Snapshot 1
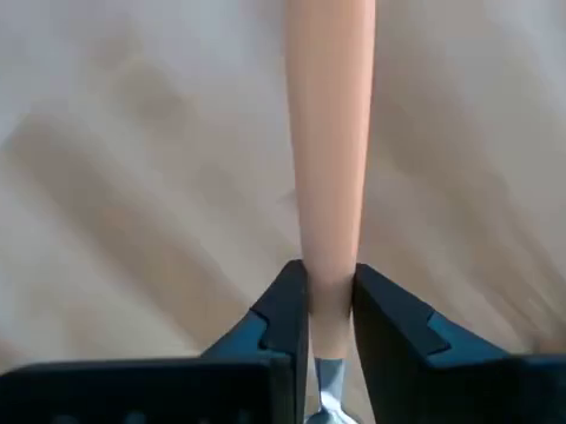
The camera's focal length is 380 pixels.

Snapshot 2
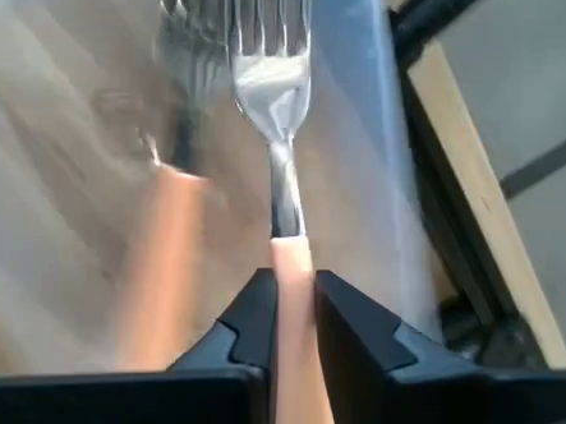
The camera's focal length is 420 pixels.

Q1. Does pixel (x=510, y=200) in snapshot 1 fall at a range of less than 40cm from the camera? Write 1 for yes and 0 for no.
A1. 1

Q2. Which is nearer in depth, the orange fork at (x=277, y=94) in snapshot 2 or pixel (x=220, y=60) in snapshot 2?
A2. the orange fork at (x=277, y=94) in snapshot 2

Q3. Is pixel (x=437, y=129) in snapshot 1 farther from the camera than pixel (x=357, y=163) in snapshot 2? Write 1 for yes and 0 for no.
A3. 0

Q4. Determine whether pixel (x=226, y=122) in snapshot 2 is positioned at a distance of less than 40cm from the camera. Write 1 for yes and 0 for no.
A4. 1

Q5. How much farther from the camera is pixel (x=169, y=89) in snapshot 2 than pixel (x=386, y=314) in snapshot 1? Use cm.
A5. 10cm

